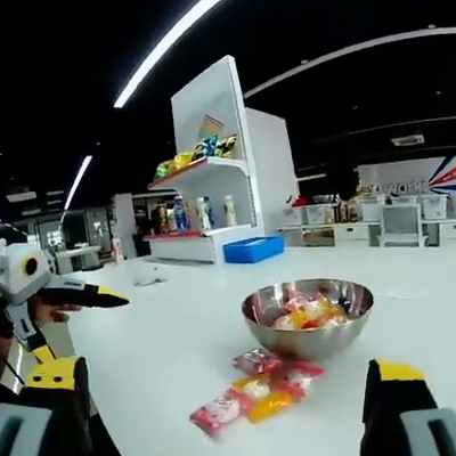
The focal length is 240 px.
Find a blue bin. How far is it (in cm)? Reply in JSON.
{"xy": [253, 249], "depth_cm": 107.4}
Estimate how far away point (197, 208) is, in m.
1.26
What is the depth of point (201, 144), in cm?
123.7
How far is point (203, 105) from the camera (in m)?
1.49
